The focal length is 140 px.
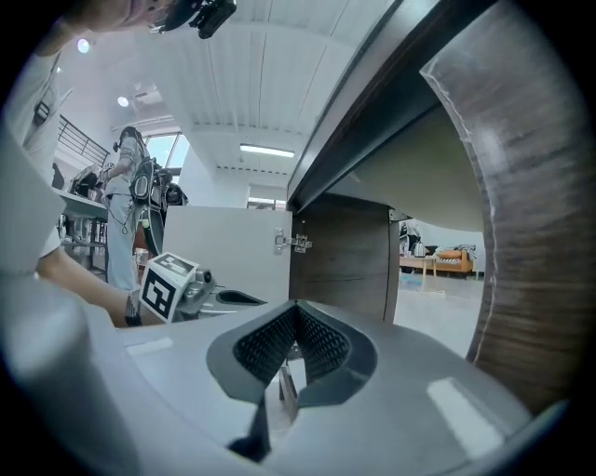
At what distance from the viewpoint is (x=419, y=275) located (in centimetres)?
236.9

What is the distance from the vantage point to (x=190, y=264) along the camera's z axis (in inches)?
7.61

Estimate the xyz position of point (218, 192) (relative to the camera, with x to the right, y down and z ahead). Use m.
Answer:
(-2.625, -1.379, 4.149)

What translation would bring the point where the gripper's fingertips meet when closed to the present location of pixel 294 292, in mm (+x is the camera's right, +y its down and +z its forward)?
(-3, 113, 280)

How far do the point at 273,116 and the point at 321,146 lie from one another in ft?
9.75

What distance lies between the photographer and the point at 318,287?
16.08 inches

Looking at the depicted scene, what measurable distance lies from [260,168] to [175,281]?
477.6cm

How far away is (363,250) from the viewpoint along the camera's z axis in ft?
1.52

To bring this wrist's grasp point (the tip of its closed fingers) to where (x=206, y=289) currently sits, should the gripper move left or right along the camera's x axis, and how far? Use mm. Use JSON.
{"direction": "left", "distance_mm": 137}

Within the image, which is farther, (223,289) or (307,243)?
(307,243)

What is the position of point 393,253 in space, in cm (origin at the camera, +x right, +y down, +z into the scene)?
(38.3, 7.5, 49.9)

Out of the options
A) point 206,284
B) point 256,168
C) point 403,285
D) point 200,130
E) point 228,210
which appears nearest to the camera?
point 206,284

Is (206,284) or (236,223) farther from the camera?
(236,223)

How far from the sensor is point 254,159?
368.7cm

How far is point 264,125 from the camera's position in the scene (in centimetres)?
241.9

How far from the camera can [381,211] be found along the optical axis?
1.647 ft

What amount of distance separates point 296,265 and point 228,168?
4980 millimetres

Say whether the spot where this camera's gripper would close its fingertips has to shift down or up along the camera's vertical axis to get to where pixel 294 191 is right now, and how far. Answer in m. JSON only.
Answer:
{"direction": "up", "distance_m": 0.153}

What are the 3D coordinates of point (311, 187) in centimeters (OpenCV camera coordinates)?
(2.5, -8.9, 25.3)

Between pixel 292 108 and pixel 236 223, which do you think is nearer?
pixel 236 223

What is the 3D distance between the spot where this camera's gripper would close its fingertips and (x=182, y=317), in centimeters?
15.7

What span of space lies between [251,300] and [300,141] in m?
3.24

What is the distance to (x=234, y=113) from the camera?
6.061ft

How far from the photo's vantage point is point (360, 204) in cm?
47.7

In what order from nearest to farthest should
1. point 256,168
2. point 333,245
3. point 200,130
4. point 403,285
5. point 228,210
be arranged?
point 228,210
point 333,245
point 403,285
point 200,130
point 256,168

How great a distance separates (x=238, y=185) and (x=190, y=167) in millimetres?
1920

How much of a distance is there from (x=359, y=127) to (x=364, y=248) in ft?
1.38
